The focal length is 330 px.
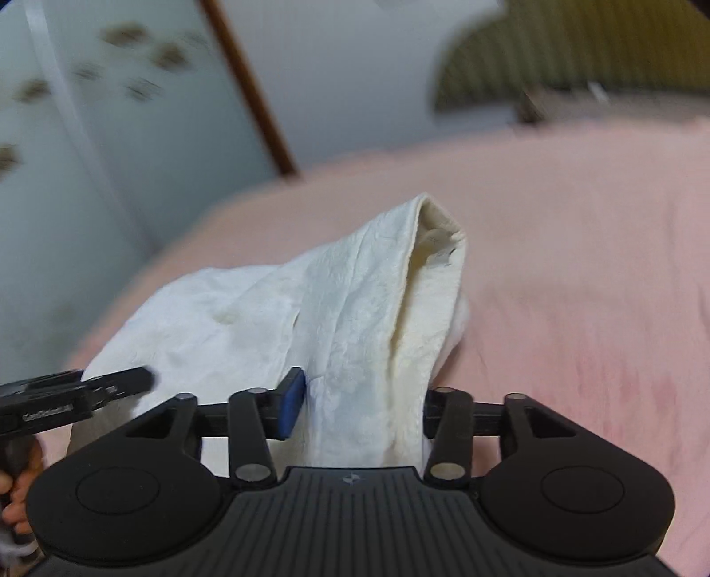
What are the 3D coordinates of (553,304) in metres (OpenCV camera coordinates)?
(0.147, 0.004, 0.213)

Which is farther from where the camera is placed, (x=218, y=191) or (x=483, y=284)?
(x=218, y=191)

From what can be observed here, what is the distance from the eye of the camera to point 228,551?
0.04 m

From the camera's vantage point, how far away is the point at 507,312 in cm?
22.6

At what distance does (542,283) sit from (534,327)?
48 millimetres

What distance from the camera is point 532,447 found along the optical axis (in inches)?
2.41

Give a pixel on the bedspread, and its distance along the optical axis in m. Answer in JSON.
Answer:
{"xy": [577, 266], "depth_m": 0.228}

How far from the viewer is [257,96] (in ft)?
4.41

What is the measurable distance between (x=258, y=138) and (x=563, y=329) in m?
1.60

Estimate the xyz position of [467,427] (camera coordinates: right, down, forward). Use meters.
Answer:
(0.028, 0.032, 0.074)

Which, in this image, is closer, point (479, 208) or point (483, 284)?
point (483, 284)

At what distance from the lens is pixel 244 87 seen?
1.30 meters

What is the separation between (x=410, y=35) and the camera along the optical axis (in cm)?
99.2

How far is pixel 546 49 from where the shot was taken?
2.617 ft

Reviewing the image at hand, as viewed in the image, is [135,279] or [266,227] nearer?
[266,227]

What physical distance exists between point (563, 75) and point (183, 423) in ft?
4.67

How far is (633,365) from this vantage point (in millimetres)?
148

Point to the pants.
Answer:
(249, 320)

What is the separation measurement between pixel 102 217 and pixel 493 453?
3.584 ft
